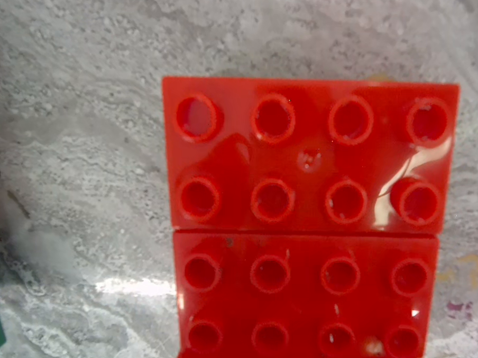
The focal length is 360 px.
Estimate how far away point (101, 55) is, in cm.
11.0
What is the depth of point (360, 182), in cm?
7.8
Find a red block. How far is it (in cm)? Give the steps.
Position in the image: (290, 155)
Opposite edges: (167, 152), (450, 160)
Apparent span = sqrt((450 - 167)^2 + (160 - 152)^2) = 283 px
Real span ≈ 6.1 cm
Depth = focal length * real span / apparent span = 360 * 6.1 / 283 = 7.8 cm
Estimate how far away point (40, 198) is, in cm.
12.2
